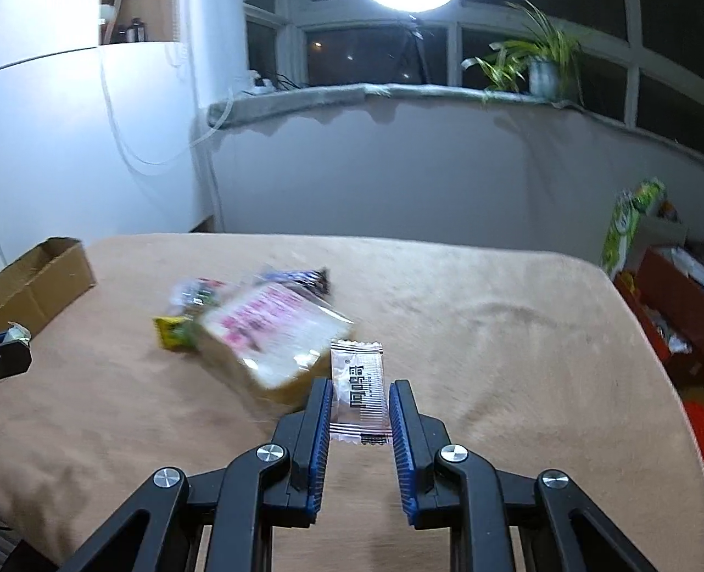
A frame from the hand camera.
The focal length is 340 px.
Camera-wise, pixel (x=117, y=97) or pixel (x=87, y=449), which is closer? Use a full sentence.
Looking at pixel (x=117, y=97) and pixel (x=87, y=449), what sits nearer the lens is pixel (x=87, y=449).
Could you work out the distance between pixel (x=351, y=26) and pixel (x=584, y=519)? No need to be exact. Use a full sentence.
Going straight from pixel (x=351, y=26) to pixel (x=584, y=519) covers 1676 mm.
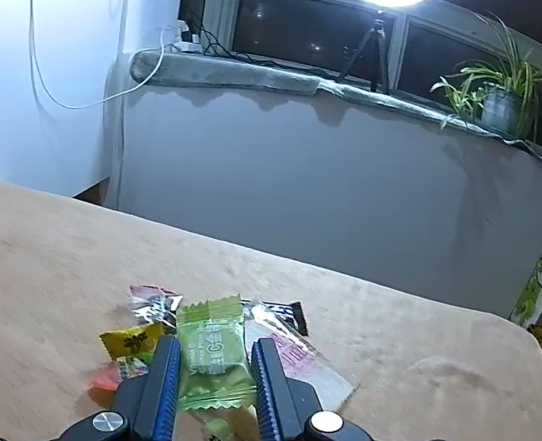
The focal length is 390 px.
Camera-wise, pixel (x=412, y=426) or pixel (x=271, y=433), which is closer? Use a full sentence.
Looking at pixel (x=412, y=426) and pixel (x=271, y=433), what sits nearer the lens is pixel (x=271, y=433).
Could you work out the distance between pixel (x=412, y=426) and pixel (x=471, y=385)? No need to be exact. Use a full sentence.
Going straight from pixel (x=412, y=426) to pixel (x=471, y=385) covers 98 mm.
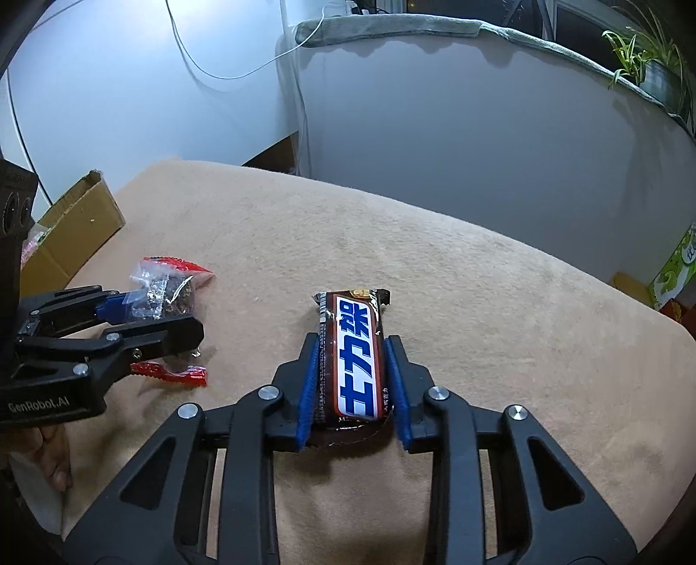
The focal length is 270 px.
Camera-wise, pixel (x=188, y=317) or pixel (x=536, y=185), which is closer? Use a full sentence.
Looking at pixel (x=188, y=317) and pixel (x=536, y=185), what sits nearer the lens is pixel (x=188, y=317).
Could you work out the distance between pixel (x=202, y=102) and pixel (x=418, y=63)? No need to be exact. Use a full sentence.
Going straight from pixel (x=202, y=102) to pixel (x=418, y=63) covers 446 mm.
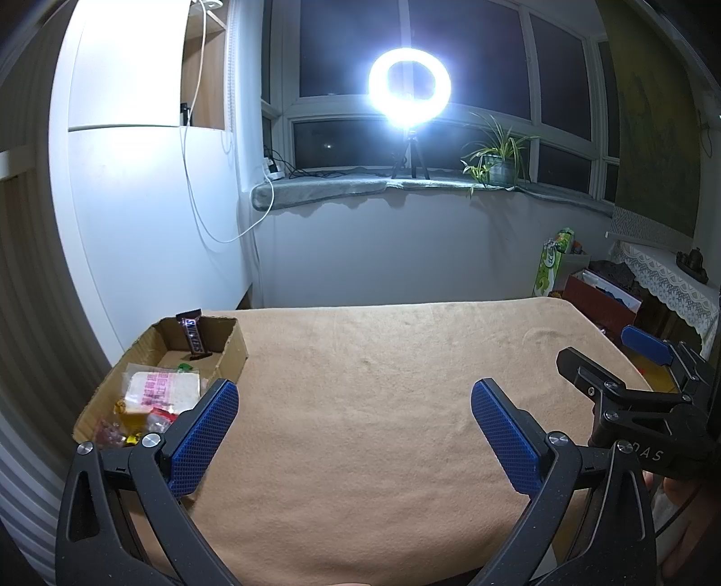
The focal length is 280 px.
Camera-wise, pixel (x=323, y=129) or pixel (x=152, y=414), which is closer? Use a full sentence.
Looking at pixel (x=323, y=129) and pixel (x=152, y=414), what sits nearer the lens is pixel (x=152, y=414).
Could you work out the distance between pixel (x=312, y=193) and pixel (x=152, y=414)? No need to be exact. Use a full sentence.
Going straight from pixel (x=312, y=193) to pixel (x=152, y=414) covers 747 mm.
